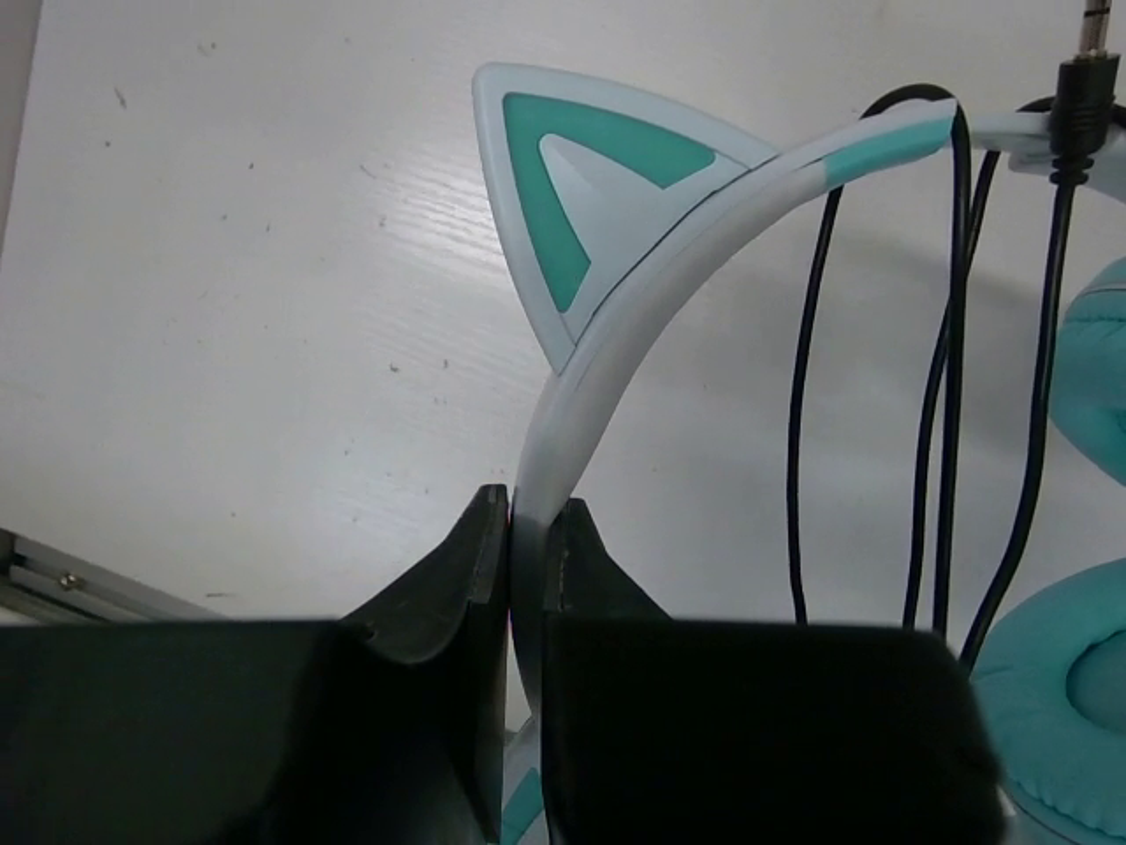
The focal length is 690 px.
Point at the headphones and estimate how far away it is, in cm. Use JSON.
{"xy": [627, 194], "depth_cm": 11.6}
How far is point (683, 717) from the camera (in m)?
0.032
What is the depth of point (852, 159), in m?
0.112
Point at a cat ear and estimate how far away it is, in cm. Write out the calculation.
Location: (595, 162)
Edge pixels: (477, 73), (651, 247)
Size in pixels = sqrt((651 - 477)**2 + (247 - 73)**2) = 246 px
Physical size ~ 4.0 cm
Distance from the camera = focal length * physical size / size in pixels = 690 * 4.0 / 246 = 11.2 cm
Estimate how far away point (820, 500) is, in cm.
32.1
